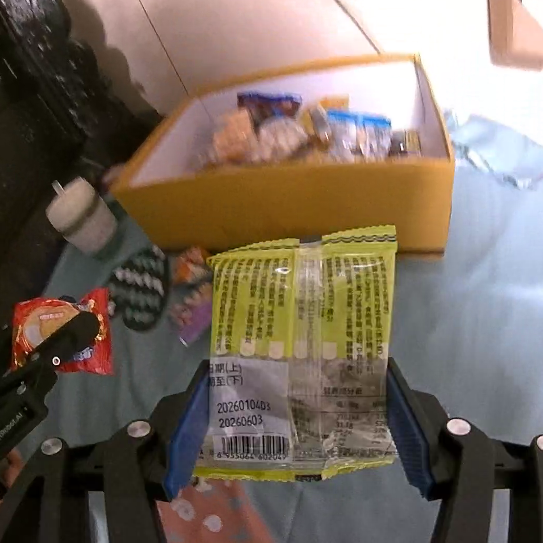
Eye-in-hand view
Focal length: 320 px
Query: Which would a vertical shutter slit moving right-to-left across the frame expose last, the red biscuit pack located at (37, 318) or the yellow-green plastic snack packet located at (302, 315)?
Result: the red biscuit pack
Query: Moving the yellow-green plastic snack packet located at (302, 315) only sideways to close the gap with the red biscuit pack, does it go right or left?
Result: left
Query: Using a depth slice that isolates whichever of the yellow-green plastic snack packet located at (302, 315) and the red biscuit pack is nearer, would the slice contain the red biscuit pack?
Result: no
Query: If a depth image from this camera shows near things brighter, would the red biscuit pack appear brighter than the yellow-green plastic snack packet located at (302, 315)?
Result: no
